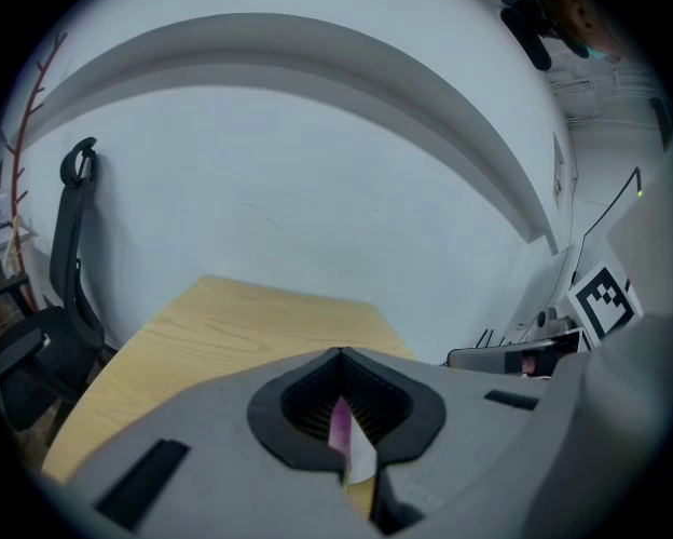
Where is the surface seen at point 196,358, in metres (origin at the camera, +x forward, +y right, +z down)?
(0.199, -0.228, 0.145)

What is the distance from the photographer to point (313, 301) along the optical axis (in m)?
0.509

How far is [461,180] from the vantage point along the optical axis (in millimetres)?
547

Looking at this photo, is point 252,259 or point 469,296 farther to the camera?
point 469,296

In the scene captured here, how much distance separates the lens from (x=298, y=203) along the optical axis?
0.457 meters

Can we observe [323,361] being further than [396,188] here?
No

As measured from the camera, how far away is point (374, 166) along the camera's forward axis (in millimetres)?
467

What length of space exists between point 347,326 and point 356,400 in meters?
0.354

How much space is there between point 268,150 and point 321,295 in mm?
490

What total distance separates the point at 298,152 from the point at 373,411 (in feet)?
1.811

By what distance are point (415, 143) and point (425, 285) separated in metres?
0.573

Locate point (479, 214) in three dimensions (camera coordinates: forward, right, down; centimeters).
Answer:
(62.4, 69.9, -27.0)

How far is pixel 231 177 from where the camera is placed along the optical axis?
388 millimetres

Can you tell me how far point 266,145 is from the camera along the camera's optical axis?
1.252 ft

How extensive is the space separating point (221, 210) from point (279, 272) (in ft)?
0.866

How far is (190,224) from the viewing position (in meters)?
0.396

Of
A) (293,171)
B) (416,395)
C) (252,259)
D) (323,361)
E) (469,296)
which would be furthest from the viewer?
(469,296)

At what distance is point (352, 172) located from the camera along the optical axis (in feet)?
1.508

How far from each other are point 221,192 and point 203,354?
427 millimetres

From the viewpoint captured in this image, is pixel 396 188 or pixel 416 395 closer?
pixel 416 395

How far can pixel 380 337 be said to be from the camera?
1.366 ft

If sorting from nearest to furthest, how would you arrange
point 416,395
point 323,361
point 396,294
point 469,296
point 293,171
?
point 416,395, point 323,361, point 293,171, point 396,294, point 469,296

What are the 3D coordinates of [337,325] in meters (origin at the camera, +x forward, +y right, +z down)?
(0.422, 0.001, 0.150)
